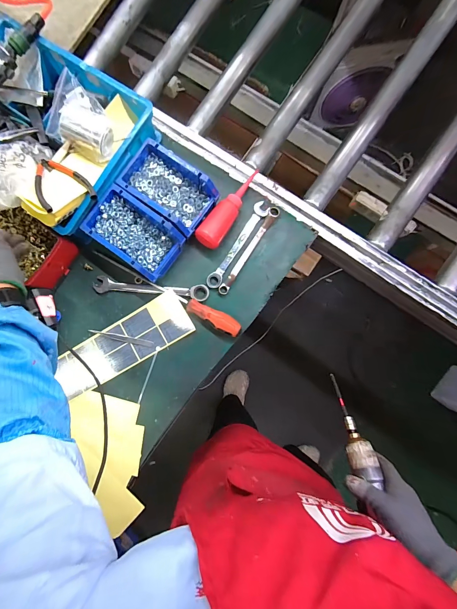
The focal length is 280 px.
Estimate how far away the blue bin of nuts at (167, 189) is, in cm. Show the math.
Opposite edges: (133, 157), (207, 214)
True span parallel to the image plane ≈ 17.5 cm
Apparent span = √((207 - 133)² + (214 - 157)²) = 93 px
Depth = focal length · true span / apparent span = 280 · 17.5 / 93 = 52.7 cm
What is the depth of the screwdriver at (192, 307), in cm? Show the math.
Opposite edges: (148, 284), (241, 330)
True span parallel to the image plane ≈ 19.3 cm
Apparent span = √((241 - 148)² + (330 - 284)²) = 104 px
Depth = focal length · true span / apparent span = 280 · 19.3 / 104 = 52.0 cm
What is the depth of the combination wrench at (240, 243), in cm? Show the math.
Opposite edges: (267, 200), (208, 287)
True span parallel to the image plane ≈ 19.9 cm
Apparent span = √((267 - 208)² + (287 - 200)²) = 105 px
Depth = focal length · true span / apparent span = 280 · 19.9 / 105 = 53.1 cm
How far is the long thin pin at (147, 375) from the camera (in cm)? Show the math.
Opposite edges: (159, 346), (137, 403)
True span parallel to the image plane ≈ 11.6 cm
Apparent span = √((159 - 137)² + (403 - 346)²) = 61 px
Depth = focal length · true span / apparent span = 280 · 11.6 / 61 = 53.2 cm
